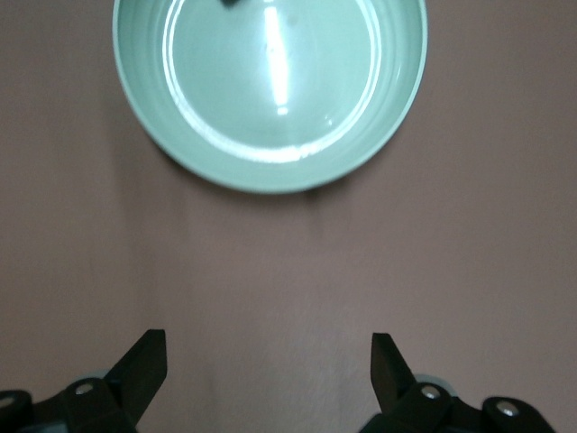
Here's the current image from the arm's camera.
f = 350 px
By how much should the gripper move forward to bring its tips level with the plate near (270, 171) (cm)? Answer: ~7.7 centimetres
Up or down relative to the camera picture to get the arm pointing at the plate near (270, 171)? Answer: Up
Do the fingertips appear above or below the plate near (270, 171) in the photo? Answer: Below
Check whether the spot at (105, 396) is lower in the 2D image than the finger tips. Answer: Yes
